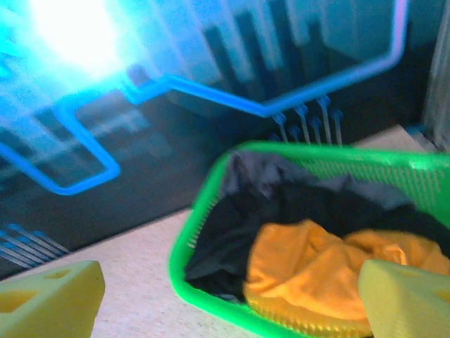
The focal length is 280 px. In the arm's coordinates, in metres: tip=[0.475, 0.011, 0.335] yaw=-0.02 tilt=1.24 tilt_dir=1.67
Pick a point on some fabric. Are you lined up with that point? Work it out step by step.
Fabric: pixel (260, 170)
Going straight down, the gripper lands: below the picture
Error right in the picture ≈ -0.027 m
Error up in the picture ≈ 0.250 m
Picture right, in the arm's axes = (cos(yaw), sin(yaw)) = (cos(-0.02), sin(-0.02)) = (1.000, -0.020)
Picture up, in the arm's axes = (-sin(yaw), cos(yaw)) = (0.020, 1.000)
Move = error right × picture right + error up × picture up = -0.027 × (1.000, -0.020) + 0.250 × (0.020, 1.000) = (-0.022, 0.251) m
Target = tip + move = (0.475, 0.011) + (-0.022, 0.251) = (0.453, 0.262) m
Length of the move = √((-0.022)² + 0.251²) = 0.252 m
Lined up (within 0.02 m)? 0.252 ≥ 0.02, so no
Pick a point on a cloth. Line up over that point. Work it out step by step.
Cloth: pixel (304, 272)
Going straight down, the gripper lands: below the picture
Error right in the picture ≈ 0.008 m
Error up in the picture ≈ 0.082 m
Picture right, in the arm's axes = (cos(yaw), sin(yaw)) = (cos(-0.02), sin(-0.02)) = (1.000, -0.020)
Picture up, in the arm's axes = (-sin(yaw), cos(yaw)) = (0.020, 1.000)
Move = error right × picture right + error up × picture up = 0.008 × (1.000, -0.020) + 0.082 × (0.020, 1.000) = (0.010, 0.082) m
Target = tip + move = (0.475, 0.011) + (0.010, 0.082) = (0.485, 0.093) m
Length of the move = √(0.010² + 0.082²) = 0.083 m
Lined up already (within 0.02 m)? 0.083 ≥ 0.02, so no
